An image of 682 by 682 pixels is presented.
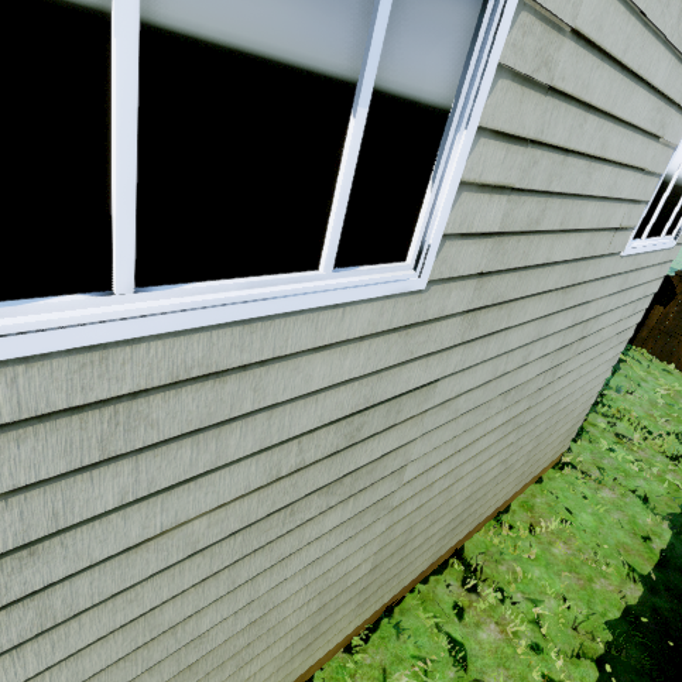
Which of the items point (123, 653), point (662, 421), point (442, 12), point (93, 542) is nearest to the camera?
point (442, 12)

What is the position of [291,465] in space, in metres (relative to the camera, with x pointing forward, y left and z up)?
(2.33, 0.23, -0.61)

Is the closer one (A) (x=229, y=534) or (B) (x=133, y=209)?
(B) (x=133, y=209)

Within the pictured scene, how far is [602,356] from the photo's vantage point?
5780mm

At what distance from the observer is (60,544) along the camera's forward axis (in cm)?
169

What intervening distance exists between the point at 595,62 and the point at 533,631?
5647 millimetres

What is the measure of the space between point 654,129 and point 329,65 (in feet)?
9.87

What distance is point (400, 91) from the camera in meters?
1.58

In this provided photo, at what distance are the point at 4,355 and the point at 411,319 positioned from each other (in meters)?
1.64

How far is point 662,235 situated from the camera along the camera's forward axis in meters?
4.86

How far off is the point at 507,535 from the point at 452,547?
1077 millimetres

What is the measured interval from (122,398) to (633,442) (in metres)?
9.77

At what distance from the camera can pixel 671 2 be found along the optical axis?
91.2 inches

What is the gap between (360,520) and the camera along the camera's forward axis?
327 cm

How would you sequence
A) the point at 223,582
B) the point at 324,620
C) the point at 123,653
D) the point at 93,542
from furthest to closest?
the point at 324,620 > the point at 223,582 > the point at 123,653 > the point at 93,542

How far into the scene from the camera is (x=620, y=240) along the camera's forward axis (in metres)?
3.87

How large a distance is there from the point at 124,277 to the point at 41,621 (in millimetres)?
1365

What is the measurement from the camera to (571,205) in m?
2.85

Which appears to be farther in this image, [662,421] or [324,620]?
[662,421]

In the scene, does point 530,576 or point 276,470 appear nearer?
point 276,470

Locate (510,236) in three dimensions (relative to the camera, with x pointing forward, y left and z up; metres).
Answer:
(2.55, -1.01, 0.62)

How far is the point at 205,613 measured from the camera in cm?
256

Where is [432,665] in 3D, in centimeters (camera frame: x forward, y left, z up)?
(469, -94, -322)
